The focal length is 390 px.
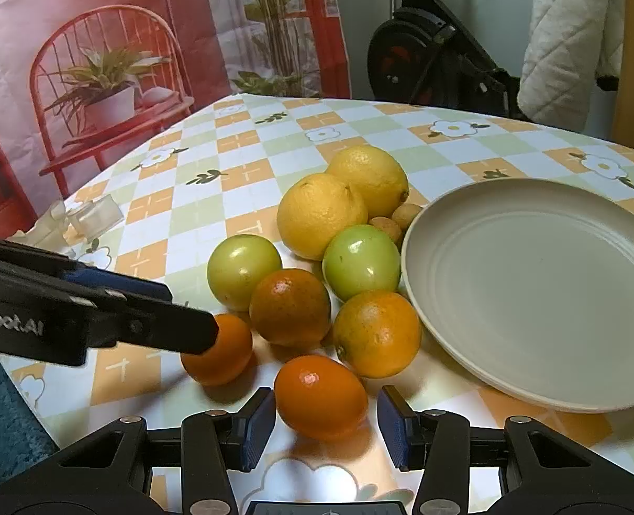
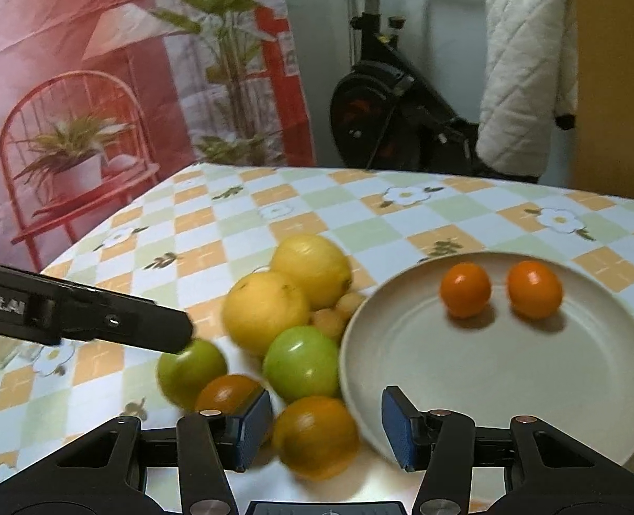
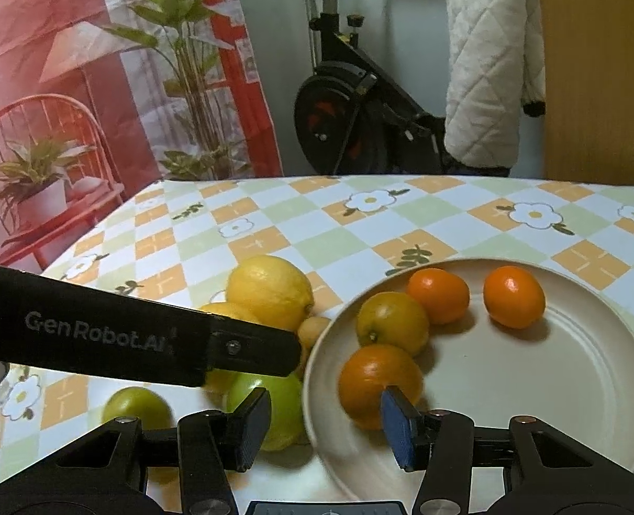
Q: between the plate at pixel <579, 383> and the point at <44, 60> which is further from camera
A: The point at <44, 60>.
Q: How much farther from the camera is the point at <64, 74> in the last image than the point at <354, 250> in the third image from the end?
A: 21.0 inches.
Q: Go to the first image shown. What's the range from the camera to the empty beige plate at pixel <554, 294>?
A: 8.2 inches.
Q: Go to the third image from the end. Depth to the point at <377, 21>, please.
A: 55.4 inches.
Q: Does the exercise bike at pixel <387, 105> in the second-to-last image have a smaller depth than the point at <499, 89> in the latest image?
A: Nope.
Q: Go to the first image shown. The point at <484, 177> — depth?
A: 13.0 inches.
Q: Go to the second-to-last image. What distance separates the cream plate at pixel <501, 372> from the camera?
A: 8.4 inches.
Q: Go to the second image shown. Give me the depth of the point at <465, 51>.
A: 46.5 inches.
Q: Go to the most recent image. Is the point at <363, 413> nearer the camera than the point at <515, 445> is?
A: Nope.
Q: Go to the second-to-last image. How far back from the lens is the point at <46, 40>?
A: 26.9 inches.
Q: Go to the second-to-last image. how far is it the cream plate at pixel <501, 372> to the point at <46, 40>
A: 43.6 inches.
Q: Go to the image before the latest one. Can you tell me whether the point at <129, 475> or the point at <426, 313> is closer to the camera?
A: The point at <129, 475>.
